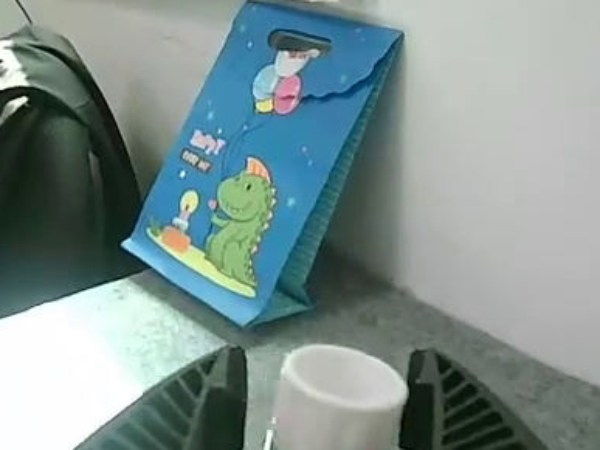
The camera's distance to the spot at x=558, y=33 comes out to 46 centimeters.
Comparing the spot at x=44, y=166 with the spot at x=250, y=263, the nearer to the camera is the spot at x=250, y=263.
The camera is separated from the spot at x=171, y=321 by 58 centimeters.
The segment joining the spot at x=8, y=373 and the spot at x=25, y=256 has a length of 29 centimeters.
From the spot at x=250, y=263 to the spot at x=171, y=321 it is 8 centimeters.
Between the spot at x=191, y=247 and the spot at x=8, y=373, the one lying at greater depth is the spot at x=191, y=247.
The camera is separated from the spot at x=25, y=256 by 79 centimeters.
